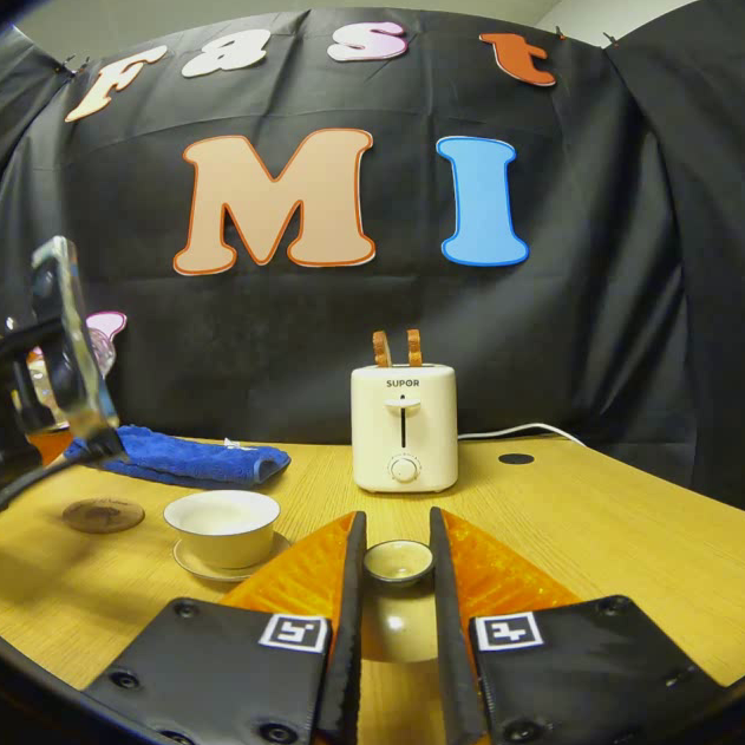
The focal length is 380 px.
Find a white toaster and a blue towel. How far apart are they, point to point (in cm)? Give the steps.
White toaster: pixel (404, 415), depth ≈ 42.1 cm
Blue towel: pixel (172, 462), depth ≈ 40.9 cm
Gap across the image ≈ 31.1 cm
Depth gap = 42.1 - 40.9 = 1.2 cm
Distance = √(gap across the image² + depth gap²) = √(31.1² + 1.2²) = 31.1 cm
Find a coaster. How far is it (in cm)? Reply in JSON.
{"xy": [215, 574], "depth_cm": 20.3}
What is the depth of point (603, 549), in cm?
24.2
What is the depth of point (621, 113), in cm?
64.6
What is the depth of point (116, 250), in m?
0.611
